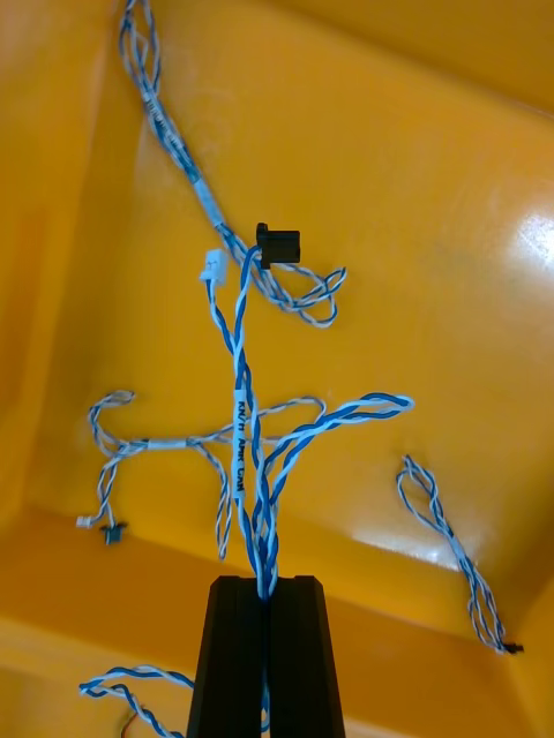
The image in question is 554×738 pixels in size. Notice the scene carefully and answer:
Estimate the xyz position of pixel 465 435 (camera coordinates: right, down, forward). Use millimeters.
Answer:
(100, 34, 229)

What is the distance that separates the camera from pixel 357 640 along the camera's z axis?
25.4cm

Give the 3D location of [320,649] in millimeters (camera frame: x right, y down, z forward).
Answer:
(10, 52, 83)

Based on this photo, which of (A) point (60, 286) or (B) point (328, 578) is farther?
(B) point (328, 578)

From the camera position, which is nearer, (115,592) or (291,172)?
(291,172)

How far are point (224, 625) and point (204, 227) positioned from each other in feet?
0.53

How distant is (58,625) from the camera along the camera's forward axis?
20.9 centimetres

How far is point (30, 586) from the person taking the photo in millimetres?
221

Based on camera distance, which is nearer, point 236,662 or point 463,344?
point 236,662

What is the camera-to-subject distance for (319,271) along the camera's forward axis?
0.20m

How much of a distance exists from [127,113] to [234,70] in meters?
0.05

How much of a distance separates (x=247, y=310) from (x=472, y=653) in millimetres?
246

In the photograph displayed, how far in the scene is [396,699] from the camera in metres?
0.23

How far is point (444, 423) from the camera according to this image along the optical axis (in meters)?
0.23

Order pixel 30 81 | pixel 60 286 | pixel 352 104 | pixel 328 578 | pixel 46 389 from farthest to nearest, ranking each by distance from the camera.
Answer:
pixel 328 578 > pixel 46 389 > pixel 60 286 > pixel 352 104 > pixel 30 81

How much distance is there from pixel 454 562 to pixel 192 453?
161mm

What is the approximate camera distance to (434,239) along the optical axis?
0.645 feet

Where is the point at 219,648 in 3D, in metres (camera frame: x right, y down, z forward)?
(-0.009, 0.051, 0.083)

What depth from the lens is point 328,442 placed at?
0.23 m

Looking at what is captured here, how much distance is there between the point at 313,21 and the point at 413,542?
253mm

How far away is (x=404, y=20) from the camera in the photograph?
0.548 feet

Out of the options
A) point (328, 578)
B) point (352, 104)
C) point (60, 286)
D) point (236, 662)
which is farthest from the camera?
point (328, 578)

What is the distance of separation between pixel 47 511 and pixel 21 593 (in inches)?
2.01
